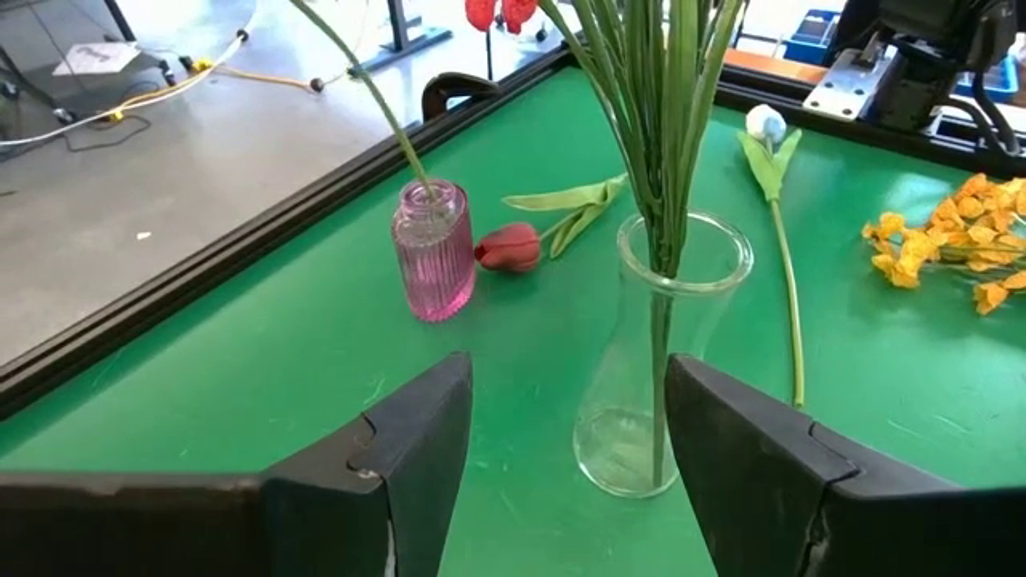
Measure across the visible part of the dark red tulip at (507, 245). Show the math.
True span ≈ 3.3 cm
Endpoints: (507, 225), (507, 271)
Apparent span = 271 - 225 = 46 px
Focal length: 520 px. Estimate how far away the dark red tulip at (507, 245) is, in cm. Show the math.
Distance = focal length × true span / apparent span = 520 × 3.3 / 46 = 37.3 cm
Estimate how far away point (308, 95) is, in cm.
270.3
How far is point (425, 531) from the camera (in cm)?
7.7
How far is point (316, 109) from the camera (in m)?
2.583
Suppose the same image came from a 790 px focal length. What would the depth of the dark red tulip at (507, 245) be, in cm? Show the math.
Distance = focal length × true span / apparent span = 790 × 3.3 / 46 = 56.7 cm
